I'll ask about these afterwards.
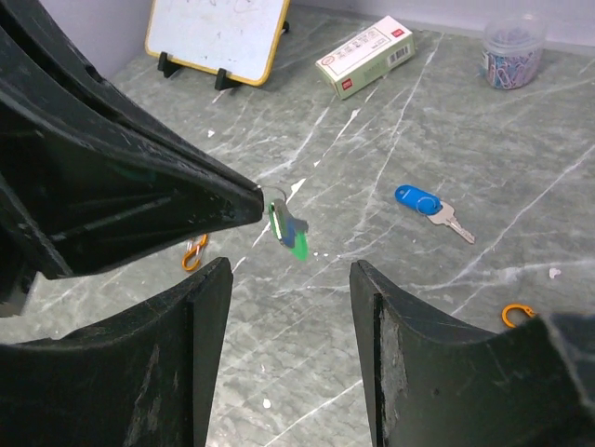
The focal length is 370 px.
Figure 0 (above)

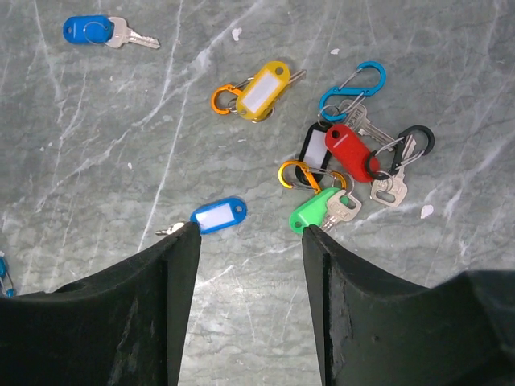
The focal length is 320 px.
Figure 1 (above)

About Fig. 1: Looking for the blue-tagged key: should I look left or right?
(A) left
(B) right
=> A
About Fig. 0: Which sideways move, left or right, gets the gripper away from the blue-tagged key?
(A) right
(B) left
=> B
